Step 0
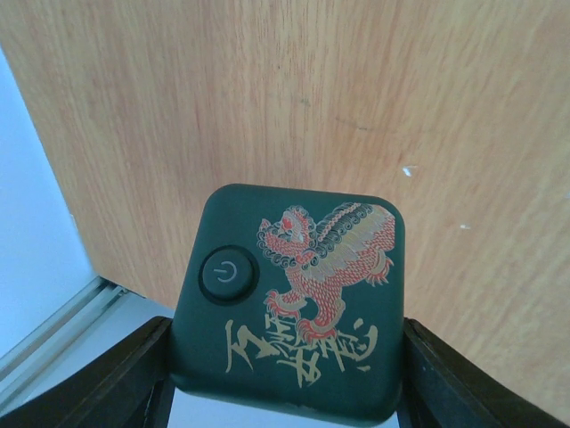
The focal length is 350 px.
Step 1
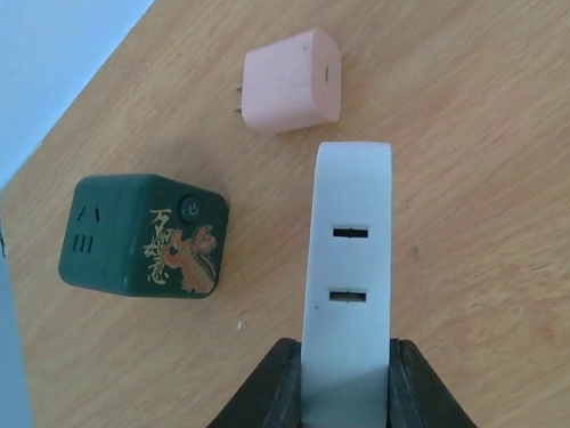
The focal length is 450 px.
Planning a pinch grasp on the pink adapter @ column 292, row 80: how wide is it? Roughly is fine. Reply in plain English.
To grasp the pink adapter @ column 292, row 80, the gripper must open about 5 cm.

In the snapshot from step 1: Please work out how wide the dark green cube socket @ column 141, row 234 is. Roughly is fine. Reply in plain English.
The real width of the dark green cube socket @ column 141, row 234 is roughly 8 cm.

